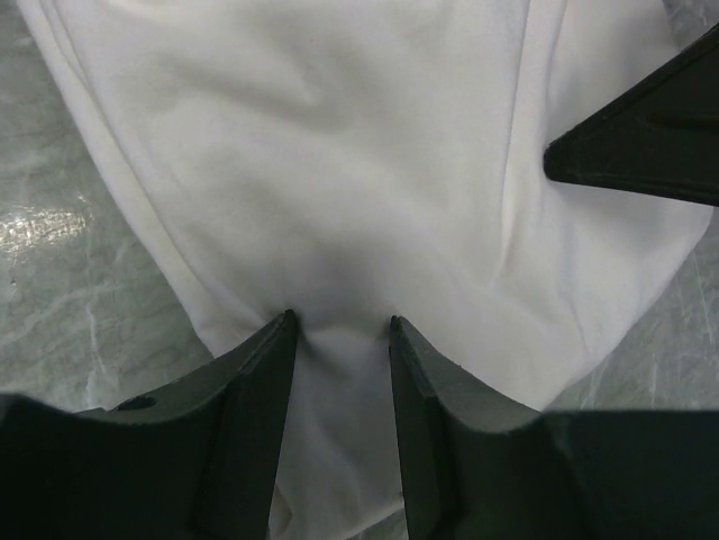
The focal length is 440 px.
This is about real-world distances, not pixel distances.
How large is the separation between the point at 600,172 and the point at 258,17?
12.4 cm

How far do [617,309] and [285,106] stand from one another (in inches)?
6.06

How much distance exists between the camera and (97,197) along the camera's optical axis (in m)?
0.132

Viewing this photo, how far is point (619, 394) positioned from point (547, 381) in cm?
9.4

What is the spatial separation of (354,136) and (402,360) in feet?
0.268

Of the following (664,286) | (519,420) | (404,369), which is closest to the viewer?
(519,420)

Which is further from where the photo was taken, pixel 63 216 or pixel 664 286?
pixel 664 286

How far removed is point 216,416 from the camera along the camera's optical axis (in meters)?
0.072

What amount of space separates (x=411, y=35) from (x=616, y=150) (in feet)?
0.265

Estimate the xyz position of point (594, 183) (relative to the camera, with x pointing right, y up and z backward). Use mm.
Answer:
(84, 32, -155)

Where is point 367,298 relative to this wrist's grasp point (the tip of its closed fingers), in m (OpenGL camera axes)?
(0.009, 0.009, -0.002)

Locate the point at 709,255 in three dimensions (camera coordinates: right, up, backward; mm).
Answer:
(225, 11, -278)

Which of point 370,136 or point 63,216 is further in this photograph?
point 370,136

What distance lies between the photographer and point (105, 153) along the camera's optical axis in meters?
0.130

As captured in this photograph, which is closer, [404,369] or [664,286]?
[404,369]

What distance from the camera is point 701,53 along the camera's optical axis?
12.5 centimetres

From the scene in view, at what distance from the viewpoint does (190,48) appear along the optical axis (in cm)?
12.9

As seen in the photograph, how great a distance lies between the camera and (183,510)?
64 millimetres

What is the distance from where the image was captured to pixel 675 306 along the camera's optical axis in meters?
0.261

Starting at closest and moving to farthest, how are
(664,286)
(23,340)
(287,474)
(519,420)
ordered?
(519,420) < (23,340) < (287,474) < (664,286)

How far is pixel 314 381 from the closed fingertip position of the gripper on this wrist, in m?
0.021

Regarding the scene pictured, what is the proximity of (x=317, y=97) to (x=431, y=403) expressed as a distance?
0.359 ft

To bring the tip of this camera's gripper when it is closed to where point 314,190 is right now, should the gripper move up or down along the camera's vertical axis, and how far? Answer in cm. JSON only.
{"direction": "up", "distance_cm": 4.4}

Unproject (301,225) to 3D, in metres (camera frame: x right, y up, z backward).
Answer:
(-0.018, 0.015, -0.143)

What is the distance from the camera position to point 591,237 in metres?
0.181

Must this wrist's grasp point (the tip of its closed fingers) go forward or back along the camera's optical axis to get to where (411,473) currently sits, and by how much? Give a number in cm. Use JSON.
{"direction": "back", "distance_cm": 5.9}

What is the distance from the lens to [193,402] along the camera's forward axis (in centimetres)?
7.5
